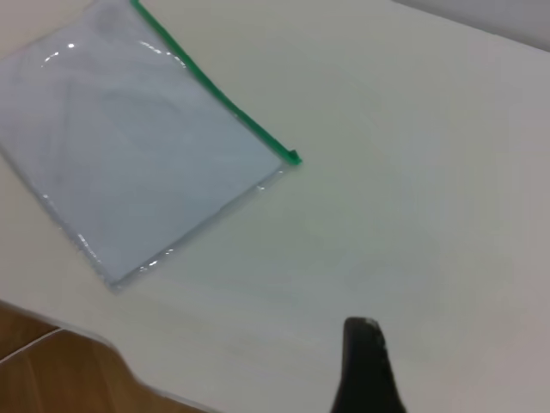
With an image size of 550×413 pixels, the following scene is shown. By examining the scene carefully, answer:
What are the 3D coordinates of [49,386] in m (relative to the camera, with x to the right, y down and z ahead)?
(-0.416, 0.332, 0.995)

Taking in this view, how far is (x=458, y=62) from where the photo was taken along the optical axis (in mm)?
689

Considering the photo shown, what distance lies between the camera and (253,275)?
0.501m

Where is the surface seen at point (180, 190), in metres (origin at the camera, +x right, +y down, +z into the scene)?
(-0.092, -0.021, 0.539)

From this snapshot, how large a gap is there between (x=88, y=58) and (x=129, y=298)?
30.3 cm

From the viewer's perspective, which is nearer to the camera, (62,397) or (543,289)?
(543,289)

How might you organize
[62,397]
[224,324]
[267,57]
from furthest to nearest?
[62,397], [267,57], [224,324]

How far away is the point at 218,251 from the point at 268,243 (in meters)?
0.050

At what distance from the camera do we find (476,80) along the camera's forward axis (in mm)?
676

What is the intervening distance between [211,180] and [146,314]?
0.513 ft

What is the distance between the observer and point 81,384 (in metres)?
1.001

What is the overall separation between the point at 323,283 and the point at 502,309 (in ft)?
0.580

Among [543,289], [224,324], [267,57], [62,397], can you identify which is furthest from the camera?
[62,397]

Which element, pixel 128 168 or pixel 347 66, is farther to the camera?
pixel 347 66

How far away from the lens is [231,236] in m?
0.520

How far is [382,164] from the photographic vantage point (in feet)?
1.929

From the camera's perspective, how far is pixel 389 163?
591 mm

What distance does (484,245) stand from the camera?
0.549 m

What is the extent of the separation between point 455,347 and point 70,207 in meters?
0.390

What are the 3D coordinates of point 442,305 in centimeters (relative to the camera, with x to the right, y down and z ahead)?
(16.6, 9.2, 50.9)

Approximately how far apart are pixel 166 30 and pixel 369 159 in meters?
0.300

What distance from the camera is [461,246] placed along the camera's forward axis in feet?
1.790

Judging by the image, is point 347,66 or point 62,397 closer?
point 347,66
